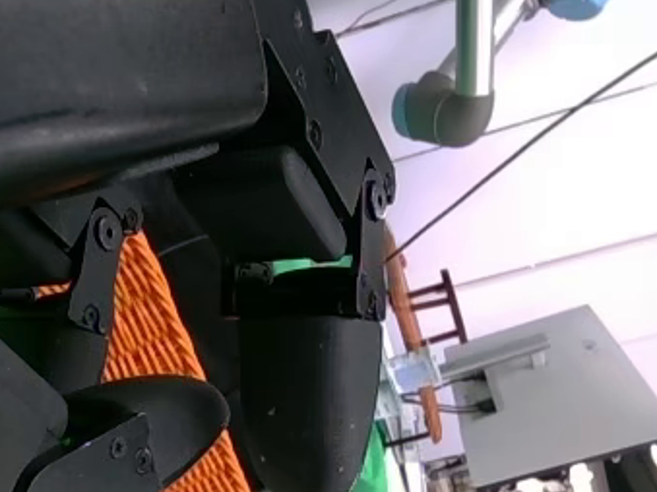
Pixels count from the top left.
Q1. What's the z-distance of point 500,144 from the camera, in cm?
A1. 214.3 cm

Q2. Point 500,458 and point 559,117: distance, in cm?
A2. 109.9 cm

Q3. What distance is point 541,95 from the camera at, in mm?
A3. 2092 mm

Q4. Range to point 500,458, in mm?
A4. 1344 mm

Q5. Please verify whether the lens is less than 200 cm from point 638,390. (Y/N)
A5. Y

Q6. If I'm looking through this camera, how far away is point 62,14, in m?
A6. 0.067 m

